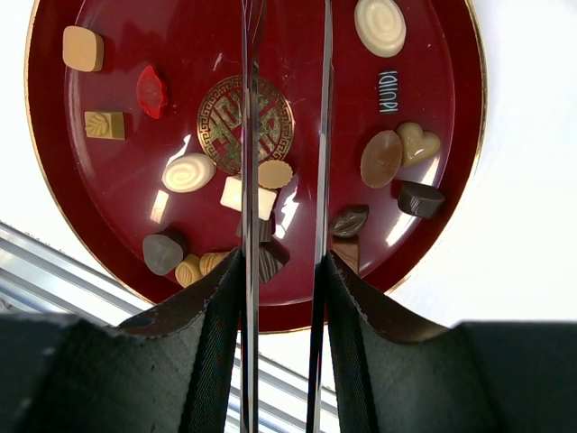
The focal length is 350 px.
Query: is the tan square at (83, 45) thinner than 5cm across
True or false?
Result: true
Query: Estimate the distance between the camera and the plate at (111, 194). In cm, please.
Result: 28cm.
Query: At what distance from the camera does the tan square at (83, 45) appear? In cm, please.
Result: About 24cm.
